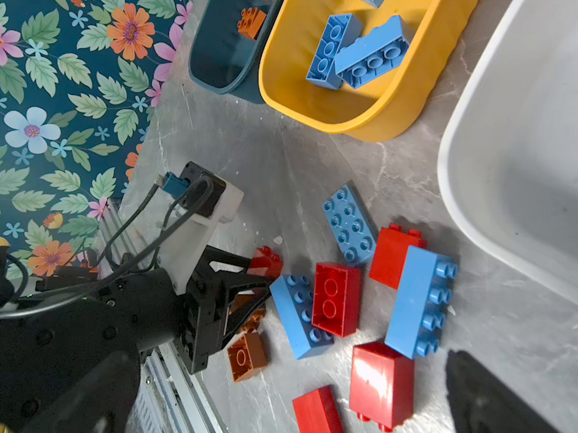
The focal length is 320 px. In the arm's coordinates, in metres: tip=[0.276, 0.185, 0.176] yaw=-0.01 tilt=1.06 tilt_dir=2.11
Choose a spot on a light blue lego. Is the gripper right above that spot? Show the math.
Light blue lego: at (418, 316)
Spot straight below the gripper: (455, 346)
Error right in the picture ≈ -0.010 m
Error up in the picture ≈ 0.016 m
Picture right, in the arm's axes = (cos(yaw), sin(yaw)) = (cos(-0.01), sin(-0.01)) = (1.000, -0.010)
Picture up, in the arm's axes = (-sin(yaw), cos(yaw)) = (0.010, 1.000)
Move = error right × picture right + error up × picture up = -0.010 × (1.000, -0.010) + 0.016 × (0.010, 1.000) = (-0.010, 0.016) m
New position = tip + move = (0.276, 0.185) + (-0.010, 0.016) = (0.266, 0.201) m
Length of the move = √((-0.010)² + 0.016²) = 0.019 m
Lined up (within 0.02 m)? 0.019 < 0.02, so yes
